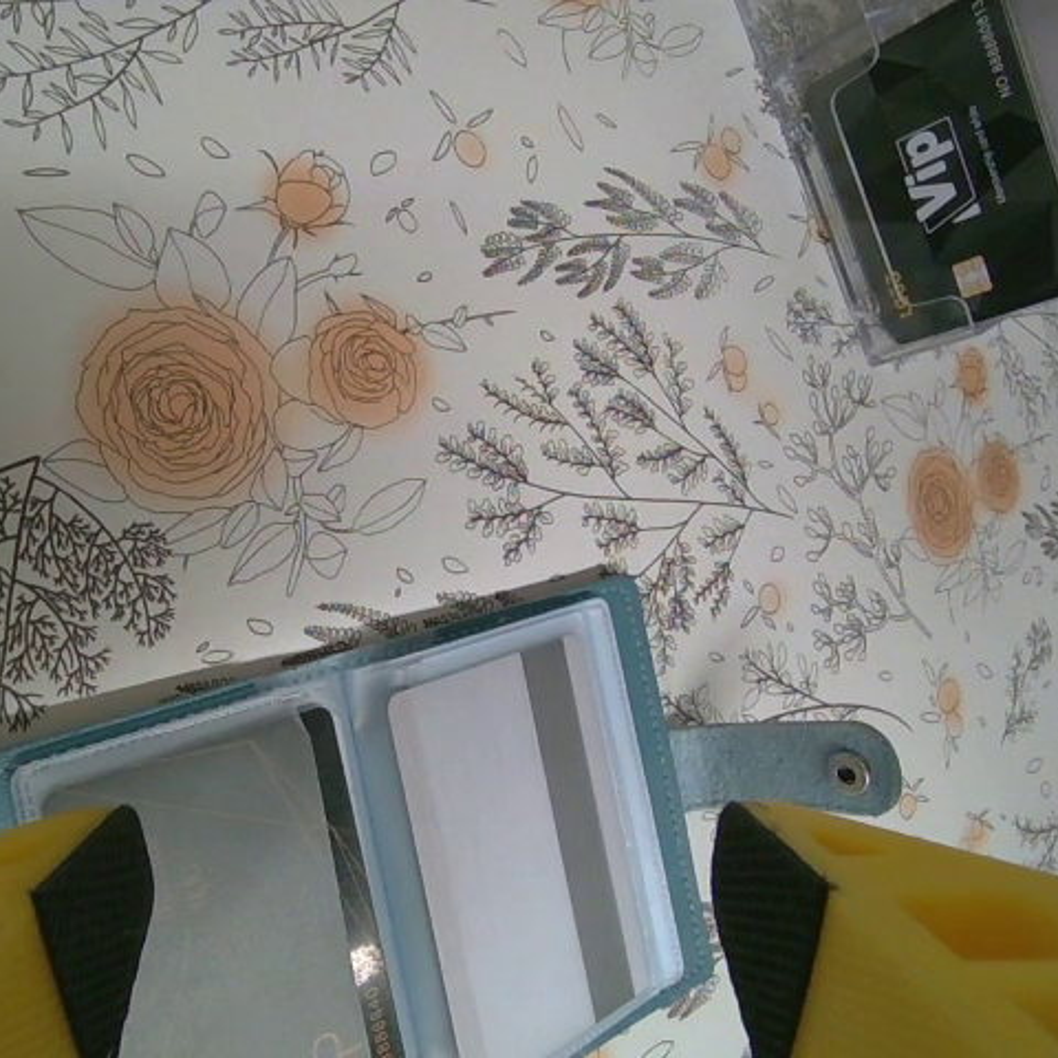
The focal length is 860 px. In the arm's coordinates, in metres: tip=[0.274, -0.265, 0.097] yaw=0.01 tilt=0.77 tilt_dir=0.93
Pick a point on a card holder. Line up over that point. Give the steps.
Card holder: pixel (516, 816)
Spot straight below the gripper: (222, 768)
Offset right in the picture ≈ 0.066 m
Offset up in the picture ≈ -0.016 m
Picture right, in the arm's axes = (cos(yaw), sin(yaw)) = (cos(0.01), sin(0.01)) = (1.000, 0.010)
Picture up, in the arm's axes = (-sin(yaw), cos(yaw)) = (-0.010, 1.000)
Move = offset right · picture right + offset up · picture up = 0.066 · (1.000, 0.010) + (-0.016) · (-0.010, 1.000) = (0.066, -0.015) m
Goal = tip + move = (0.274, -0.265) + (0.066, -0.015) = (0.340, -0.280) m
Distance to move = √(0.066² + (-0.015)²) = 0.068 m
Lined up before the move (within 0.02 m)? 0.068 ≥ 0.02, so no
